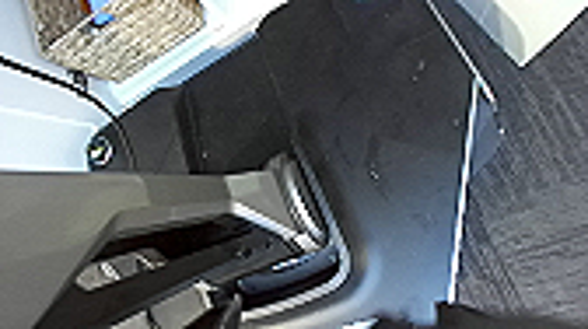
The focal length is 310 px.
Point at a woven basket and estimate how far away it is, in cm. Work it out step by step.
Pixel: (110, 50)
Endpoints: (40, 40), (180, 40)
Span in the image = 180 - 40 = 140 px
Physical span: about 31.3 cm
Depth = focal length * physical span / span in the image = 310 * 31.3 / 140 = 69.3 cm
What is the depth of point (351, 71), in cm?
42.2
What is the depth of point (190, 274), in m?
0.20
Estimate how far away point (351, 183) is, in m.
0.40
